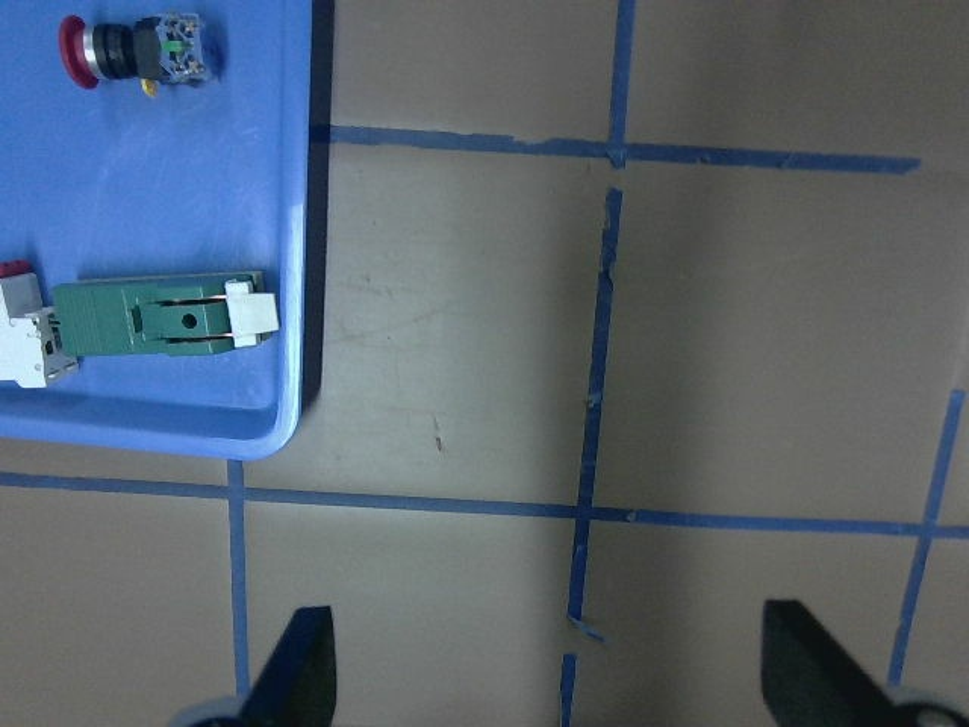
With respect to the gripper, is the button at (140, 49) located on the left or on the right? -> left
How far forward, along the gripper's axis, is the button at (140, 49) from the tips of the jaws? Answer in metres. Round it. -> about 0.25 m
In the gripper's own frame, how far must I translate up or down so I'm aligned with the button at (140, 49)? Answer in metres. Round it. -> 0.21 m up
